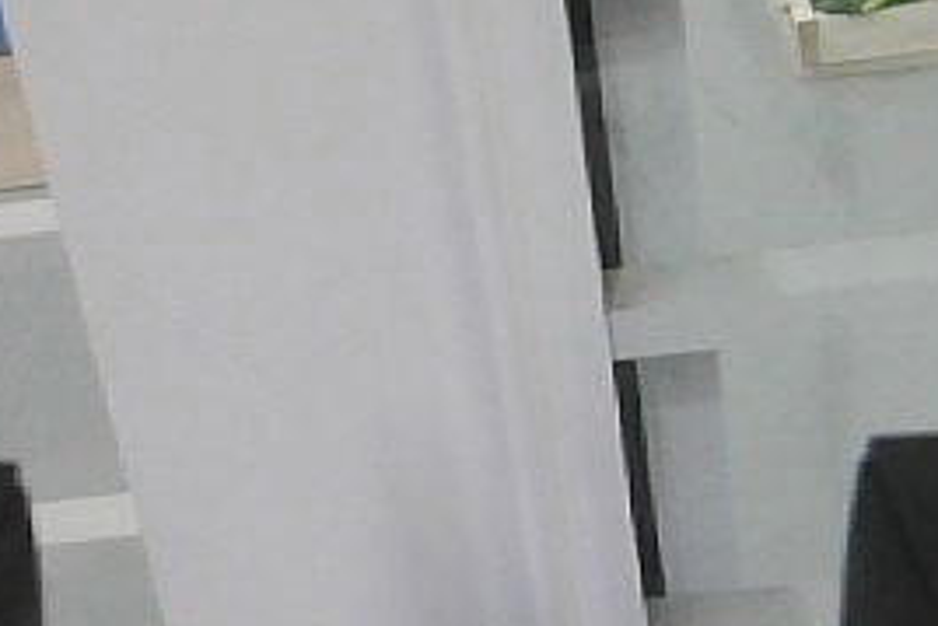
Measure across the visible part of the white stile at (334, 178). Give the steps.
True span: about 7.9 cm
Edges: (60, 214), (577, 147)
Span in the image = sqrt((577 - 60)^2 + (214 - 147)^2) = 521 px
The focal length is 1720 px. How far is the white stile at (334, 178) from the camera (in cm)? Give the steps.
Depth = focal length * true span / span in the image = 1720 * 7.9 / 521 = 26.1 cm
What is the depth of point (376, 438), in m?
0.28
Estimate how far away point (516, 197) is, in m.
0.26
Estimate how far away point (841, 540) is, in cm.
30.8
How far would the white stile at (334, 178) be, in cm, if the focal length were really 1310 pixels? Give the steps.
Depth = focal length * true span / span in the image = 1310 * 7.9 / 521 = 19.9 cm
